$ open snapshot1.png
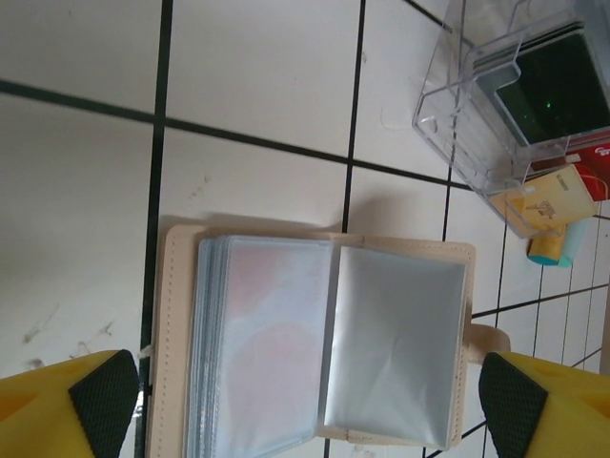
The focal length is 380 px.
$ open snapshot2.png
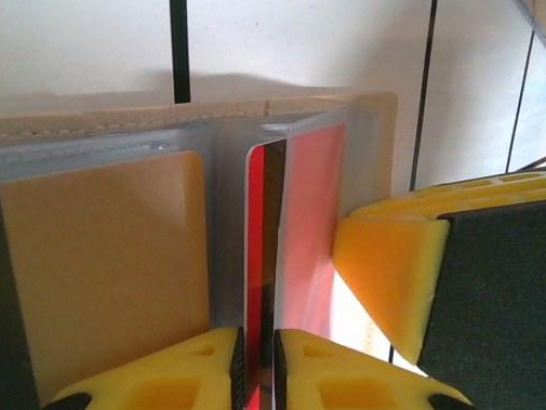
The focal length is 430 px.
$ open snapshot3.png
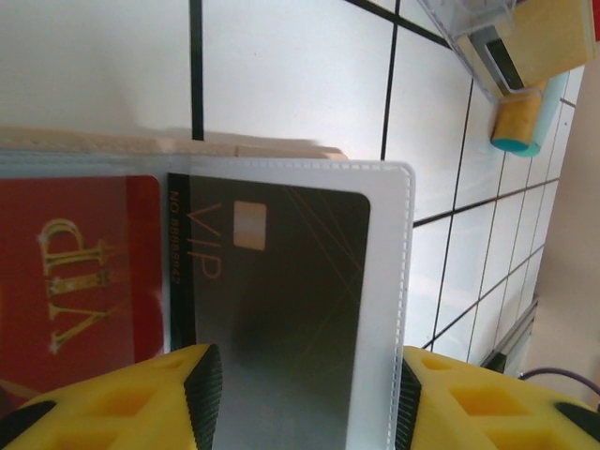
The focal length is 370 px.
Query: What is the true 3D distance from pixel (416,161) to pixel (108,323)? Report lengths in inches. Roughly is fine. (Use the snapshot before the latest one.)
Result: 5
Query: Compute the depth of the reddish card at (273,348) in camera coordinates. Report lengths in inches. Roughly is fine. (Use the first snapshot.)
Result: 6
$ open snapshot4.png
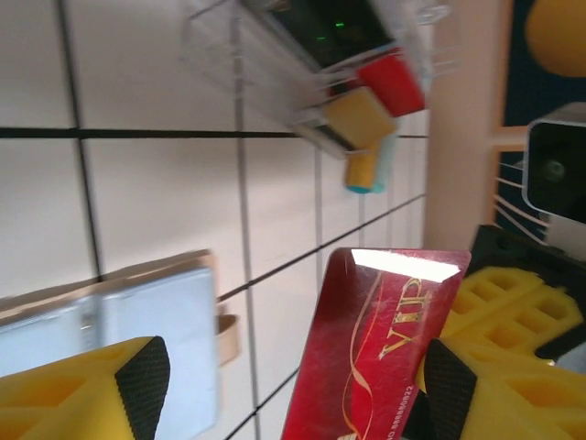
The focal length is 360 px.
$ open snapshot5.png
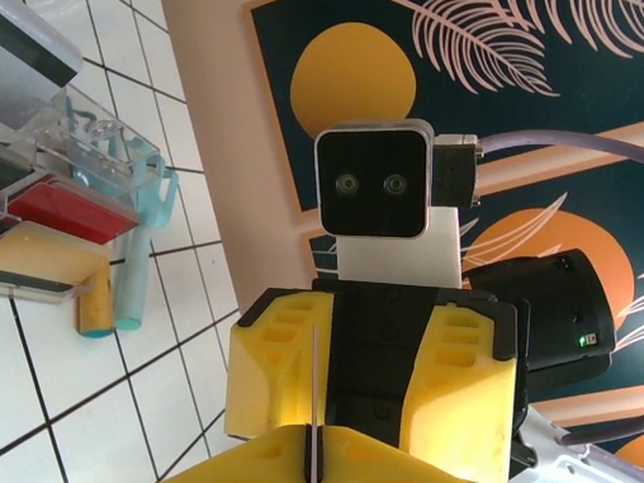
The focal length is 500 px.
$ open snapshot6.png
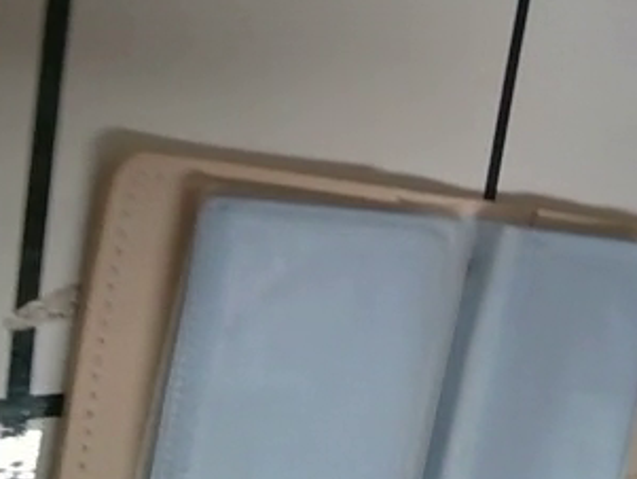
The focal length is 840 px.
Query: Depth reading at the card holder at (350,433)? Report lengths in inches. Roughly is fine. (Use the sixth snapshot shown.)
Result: 6
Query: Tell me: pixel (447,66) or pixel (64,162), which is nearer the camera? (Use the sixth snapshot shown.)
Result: pixel (64,162)
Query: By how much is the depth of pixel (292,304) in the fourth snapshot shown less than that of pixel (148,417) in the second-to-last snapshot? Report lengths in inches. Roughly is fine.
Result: 6
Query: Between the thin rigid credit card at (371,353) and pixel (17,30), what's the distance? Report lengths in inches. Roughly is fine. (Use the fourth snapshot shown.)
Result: 6
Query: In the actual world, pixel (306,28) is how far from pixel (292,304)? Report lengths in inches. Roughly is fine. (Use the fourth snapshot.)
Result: 8
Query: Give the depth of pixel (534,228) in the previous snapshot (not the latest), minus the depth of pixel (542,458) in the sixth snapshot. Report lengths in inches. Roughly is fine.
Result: 20
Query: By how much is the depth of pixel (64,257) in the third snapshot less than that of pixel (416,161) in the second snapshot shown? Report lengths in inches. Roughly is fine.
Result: 3
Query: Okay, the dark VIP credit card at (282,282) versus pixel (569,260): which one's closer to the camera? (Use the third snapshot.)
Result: dark VIP credit card at (282,282)
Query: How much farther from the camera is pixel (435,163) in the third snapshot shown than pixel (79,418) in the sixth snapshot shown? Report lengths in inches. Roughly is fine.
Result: 3
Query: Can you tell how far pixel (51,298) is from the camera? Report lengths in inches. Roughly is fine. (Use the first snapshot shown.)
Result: 5
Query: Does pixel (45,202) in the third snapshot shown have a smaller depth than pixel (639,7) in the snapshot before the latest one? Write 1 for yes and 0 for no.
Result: 1
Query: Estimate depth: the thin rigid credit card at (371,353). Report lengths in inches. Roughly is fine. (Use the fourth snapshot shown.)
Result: 4
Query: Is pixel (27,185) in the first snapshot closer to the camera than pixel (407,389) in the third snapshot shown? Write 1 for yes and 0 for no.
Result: 0
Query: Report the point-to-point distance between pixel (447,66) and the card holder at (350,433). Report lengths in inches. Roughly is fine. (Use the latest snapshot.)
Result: 3
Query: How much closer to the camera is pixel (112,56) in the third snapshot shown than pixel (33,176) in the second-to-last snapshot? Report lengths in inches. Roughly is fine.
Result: 7
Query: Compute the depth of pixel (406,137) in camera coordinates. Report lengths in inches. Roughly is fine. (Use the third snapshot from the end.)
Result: 21
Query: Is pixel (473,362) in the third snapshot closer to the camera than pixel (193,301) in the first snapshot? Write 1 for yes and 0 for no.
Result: 0
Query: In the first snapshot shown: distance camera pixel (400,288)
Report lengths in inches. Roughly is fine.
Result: 7
